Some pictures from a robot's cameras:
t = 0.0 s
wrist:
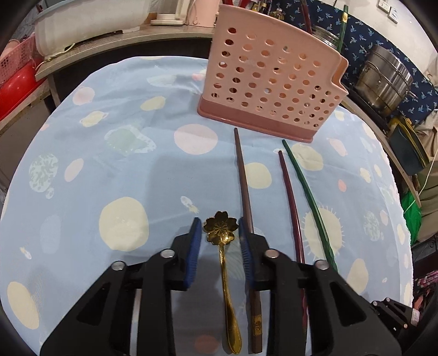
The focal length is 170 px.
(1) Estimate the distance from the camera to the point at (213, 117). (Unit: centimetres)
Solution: approximately 20.9 cm
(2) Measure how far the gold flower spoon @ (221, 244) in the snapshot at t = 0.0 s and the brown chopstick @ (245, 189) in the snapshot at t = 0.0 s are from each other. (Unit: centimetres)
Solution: approximately 5.8 cm
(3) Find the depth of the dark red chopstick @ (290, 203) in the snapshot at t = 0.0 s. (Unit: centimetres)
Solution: approximately 16.3 cm
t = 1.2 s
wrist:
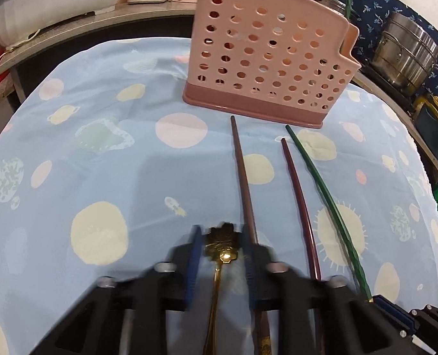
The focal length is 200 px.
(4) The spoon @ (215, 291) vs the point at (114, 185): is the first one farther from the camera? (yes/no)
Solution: no
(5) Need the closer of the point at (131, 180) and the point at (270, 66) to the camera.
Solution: the point at (131, 180)
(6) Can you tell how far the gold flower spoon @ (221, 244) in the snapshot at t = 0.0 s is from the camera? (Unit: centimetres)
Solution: approximately 12.6 cm
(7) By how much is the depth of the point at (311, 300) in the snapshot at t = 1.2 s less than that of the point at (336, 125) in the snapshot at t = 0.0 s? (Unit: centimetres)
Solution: 22.7 cm
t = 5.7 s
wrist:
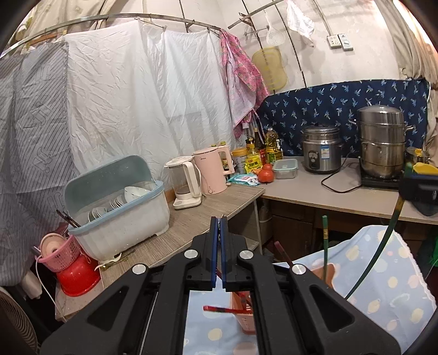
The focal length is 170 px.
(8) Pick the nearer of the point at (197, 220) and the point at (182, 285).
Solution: the point at (182, 285)
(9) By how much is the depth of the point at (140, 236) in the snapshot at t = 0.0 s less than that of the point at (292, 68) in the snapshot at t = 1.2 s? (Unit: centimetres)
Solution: 4.7 cm
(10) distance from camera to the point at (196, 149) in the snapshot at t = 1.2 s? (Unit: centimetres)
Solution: approximately 17.1 cm
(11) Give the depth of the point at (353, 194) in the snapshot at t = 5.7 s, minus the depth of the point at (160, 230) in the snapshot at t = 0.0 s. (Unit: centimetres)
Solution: 44.8 cm
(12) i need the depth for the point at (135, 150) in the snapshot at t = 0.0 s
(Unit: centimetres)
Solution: approximately 15.8 cm
